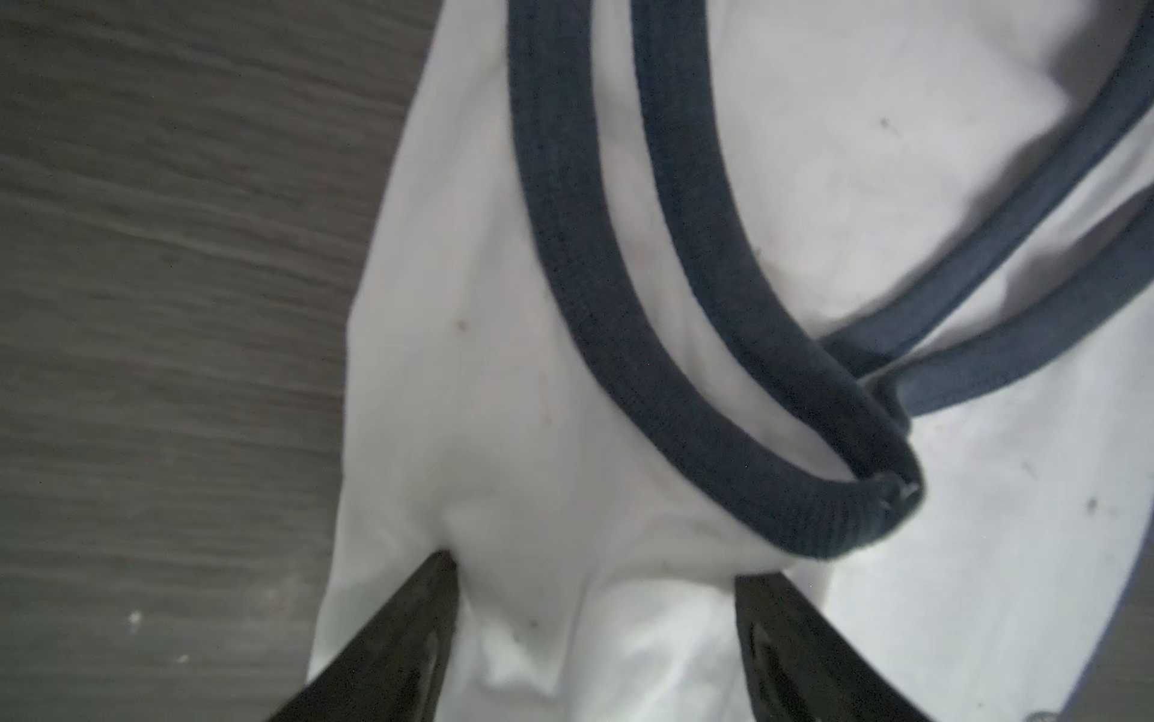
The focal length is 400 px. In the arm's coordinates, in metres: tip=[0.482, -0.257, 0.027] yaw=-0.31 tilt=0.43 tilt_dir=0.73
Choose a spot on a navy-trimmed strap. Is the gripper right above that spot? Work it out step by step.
Navy-trimmed strap: pixel (555, 136)
Where the gripper would land: (582, 582)
Error right in the picture ≈ -0.006 m
Error up in the picture ≈ 0.093 m
Picture right, in the arm's axes = (cos(yaw), sin(yaw)) = (cos(-0.31), sin(-0.31)) = (0.952, -0.305)
Picture up, in the arm's axes = (-sin(yaw), cos(yaw)) = (0.305, 0.952)
Move = error right × picture right + error up × picture up = -0.006 × (0.952, -0.305) + 0.093 × (0.305, 0.952) = (0.023, 0.090) m
Target = tip + move = (0.482, -0.257) + (0.023, 0.090) = (0.505, -0.167) m
Distance to move = √(0.023² + 0.090²) = 0.093 m
Lined up (within 0.02 m)? 0.093 ≥ 0.02, so no
